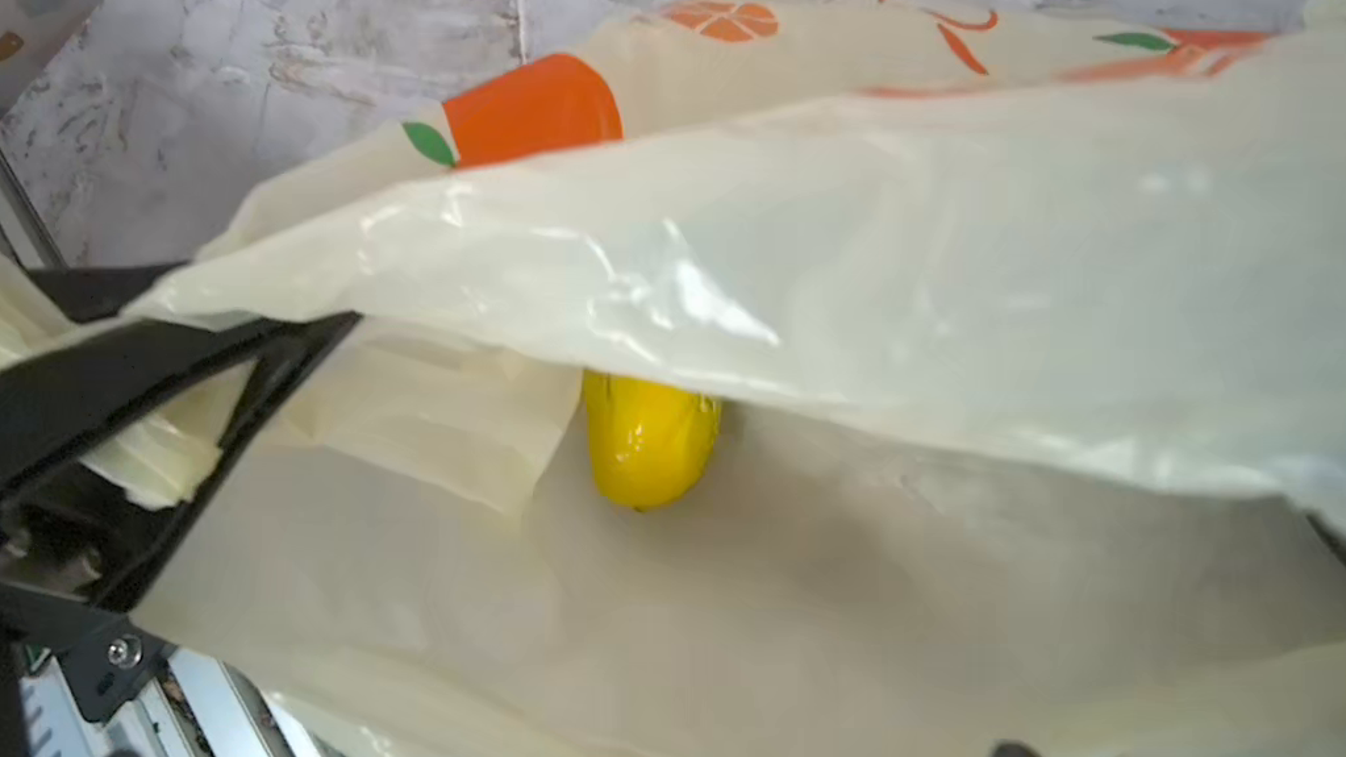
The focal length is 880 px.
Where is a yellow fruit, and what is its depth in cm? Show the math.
Location: (644, 443)
Edge pixels: (586, 435), (709, 458)
Size in the image = √((709 - 586)² + (458 - 435)²) = 125 px
Physical size ≈ 4.3 cm
Distance from the camera = focal length × physical size / size in the image = 880 × 4.3 / 125 = 30.3 cm
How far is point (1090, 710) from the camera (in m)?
0.259
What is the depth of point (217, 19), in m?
0.504
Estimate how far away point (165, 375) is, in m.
0.145
